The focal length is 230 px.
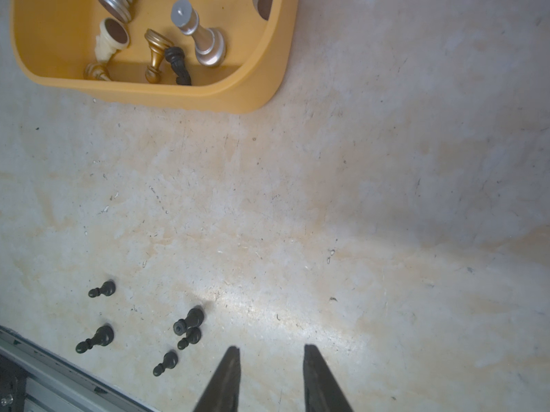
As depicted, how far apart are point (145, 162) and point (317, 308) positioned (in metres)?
0.218

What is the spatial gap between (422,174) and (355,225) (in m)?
0.058

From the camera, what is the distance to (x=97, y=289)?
24.4cm

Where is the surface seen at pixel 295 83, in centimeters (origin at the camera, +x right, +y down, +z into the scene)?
(1.7, -9.5, 19.7)

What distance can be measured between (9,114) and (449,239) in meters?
0.515

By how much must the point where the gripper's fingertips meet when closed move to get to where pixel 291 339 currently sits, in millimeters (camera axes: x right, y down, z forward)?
(15, 55, 107)

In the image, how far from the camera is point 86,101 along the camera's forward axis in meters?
0.267

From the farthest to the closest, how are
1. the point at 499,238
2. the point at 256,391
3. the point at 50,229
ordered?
the point at 50,229 → the point at 256,391 → the point at 499,238

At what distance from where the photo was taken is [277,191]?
0.203 m

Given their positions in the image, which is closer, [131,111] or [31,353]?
[131,111]

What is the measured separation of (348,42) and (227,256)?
196mm

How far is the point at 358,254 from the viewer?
184mm

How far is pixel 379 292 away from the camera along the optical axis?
18.0 centimetres

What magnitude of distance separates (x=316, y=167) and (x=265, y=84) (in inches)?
2.78

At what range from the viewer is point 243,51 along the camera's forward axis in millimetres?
207

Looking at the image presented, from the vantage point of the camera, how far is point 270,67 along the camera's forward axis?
0.159 m

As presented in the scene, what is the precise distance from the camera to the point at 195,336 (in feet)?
0.724

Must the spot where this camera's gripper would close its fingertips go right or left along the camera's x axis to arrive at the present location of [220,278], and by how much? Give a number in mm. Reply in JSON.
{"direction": "left", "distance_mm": 52}

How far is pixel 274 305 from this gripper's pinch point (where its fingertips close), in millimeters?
115

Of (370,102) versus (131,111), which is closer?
(370,102)

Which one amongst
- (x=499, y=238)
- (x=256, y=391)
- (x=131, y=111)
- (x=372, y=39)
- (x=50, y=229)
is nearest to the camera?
(x=499, y=238)

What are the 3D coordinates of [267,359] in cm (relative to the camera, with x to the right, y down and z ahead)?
(-0.7, 13.1, 20.7)

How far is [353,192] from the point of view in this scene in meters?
0.185

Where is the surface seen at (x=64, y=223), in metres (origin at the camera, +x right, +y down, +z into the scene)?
(-0.258, 0.020, 0.280)

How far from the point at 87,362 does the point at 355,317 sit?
0.323m

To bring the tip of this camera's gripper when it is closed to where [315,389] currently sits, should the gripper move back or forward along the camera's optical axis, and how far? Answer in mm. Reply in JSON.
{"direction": "back", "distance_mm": 26}

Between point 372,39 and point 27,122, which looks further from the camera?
point 27,122
